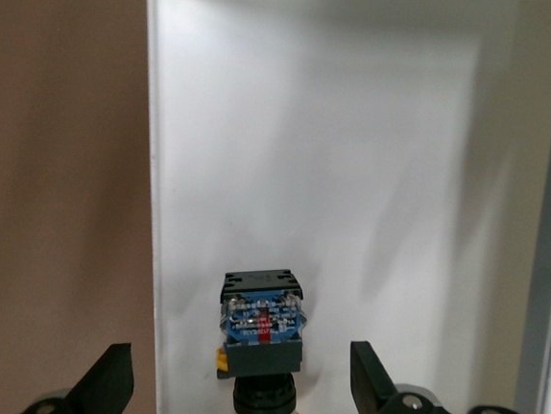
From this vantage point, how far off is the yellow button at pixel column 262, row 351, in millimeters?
~152 millimeters.
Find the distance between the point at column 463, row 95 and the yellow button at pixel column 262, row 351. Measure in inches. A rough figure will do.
~6 inches.
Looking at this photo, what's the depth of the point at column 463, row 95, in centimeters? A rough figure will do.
~18 centimeters.
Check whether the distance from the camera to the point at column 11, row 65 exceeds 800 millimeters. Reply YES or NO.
NO.
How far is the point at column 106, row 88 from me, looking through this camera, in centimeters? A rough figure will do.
~36 centimeters.
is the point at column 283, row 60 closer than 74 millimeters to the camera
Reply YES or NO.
NO.
